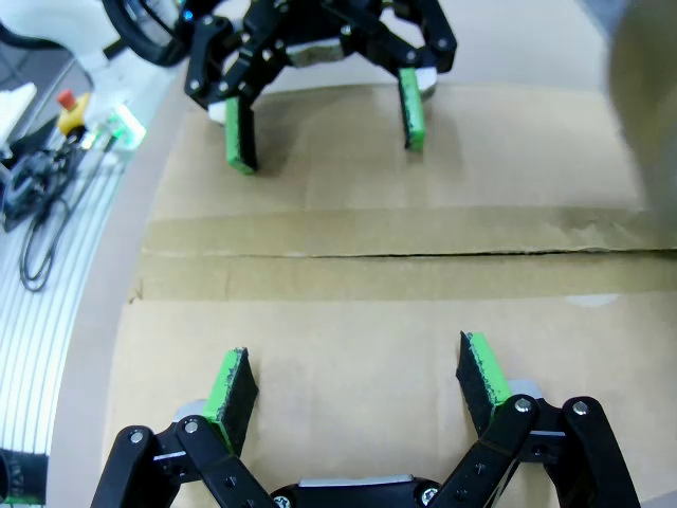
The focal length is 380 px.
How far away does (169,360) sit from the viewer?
0.166 m

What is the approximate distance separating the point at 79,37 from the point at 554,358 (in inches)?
23.62

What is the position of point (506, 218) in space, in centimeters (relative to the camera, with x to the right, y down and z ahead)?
(8.3, -2.1, 17.8)

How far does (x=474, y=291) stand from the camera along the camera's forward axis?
165 mm

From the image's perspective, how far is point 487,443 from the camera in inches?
3.25

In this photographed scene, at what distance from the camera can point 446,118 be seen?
8.34 inches

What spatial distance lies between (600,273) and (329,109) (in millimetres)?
179

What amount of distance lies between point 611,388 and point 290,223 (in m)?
0.173

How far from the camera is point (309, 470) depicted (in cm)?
13.7

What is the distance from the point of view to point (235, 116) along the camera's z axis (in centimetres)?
19.2

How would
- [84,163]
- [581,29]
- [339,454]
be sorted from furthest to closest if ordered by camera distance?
[84,163], [581,29], [339,454]

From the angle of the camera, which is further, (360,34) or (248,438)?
(360,34)

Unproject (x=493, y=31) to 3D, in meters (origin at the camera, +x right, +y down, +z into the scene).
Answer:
(0.203, -0.301, 0.416)

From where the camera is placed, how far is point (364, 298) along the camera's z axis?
0.169 m

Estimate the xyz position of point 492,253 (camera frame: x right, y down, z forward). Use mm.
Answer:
(72, -3, 171)

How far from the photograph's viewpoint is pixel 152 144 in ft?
1.288

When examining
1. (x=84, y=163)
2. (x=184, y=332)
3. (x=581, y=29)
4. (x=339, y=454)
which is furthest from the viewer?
(x=84, y=163)

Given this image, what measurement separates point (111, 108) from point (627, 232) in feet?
2.232

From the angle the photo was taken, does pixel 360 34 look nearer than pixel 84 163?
Yes

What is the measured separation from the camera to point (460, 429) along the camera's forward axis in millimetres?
138

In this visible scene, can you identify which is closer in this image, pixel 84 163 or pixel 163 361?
pixel 163 361

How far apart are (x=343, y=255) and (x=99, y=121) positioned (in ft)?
1.985

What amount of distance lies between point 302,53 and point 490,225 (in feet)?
0.466
